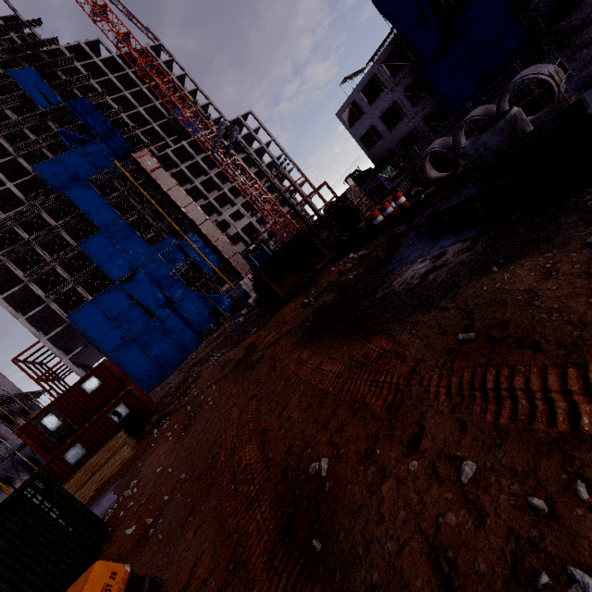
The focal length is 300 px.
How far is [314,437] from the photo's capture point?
4.81 meters

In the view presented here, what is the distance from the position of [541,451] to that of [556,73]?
12.6 meters

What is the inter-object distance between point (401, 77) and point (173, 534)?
4183 cm

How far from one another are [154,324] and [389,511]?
50.8 metres

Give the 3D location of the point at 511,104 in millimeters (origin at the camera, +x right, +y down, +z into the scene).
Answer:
(19154, -16939, 26250)

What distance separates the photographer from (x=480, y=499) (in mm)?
2340

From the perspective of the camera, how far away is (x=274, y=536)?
3.82m

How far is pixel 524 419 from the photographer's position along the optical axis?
2.64m

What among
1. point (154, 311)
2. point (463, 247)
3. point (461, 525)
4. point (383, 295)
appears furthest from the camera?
point (154, 311)

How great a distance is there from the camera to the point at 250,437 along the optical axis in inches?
259

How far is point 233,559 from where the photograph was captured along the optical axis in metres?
4.12

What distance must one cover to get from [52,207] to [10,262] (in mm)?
10375

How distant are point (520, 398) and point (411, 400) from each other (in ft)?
4.39

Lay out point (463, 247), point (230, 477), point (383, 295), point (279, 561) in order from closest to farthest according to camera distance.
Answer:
point (279, 561), point (230, 477), point (463, 247), point (383, 295)

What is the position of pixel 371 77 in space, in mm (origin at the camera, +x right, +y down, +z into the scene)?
(10084, -29262, 39594)

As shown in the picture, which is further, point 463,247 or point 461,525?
point 463,247

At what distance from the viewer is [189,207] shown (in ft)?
176

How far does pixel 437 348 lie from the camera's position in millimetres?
4398

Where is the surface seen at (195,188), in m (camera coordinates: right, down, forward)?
(-20.45, -21.96, 60.31)

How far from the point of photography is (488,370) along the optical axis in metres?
3.32

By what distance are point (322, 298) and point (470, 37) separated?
32.1 m

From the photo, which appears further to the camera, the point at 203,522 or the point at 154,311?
the point at 154,311

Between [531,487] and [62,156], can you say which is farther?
[62,156]
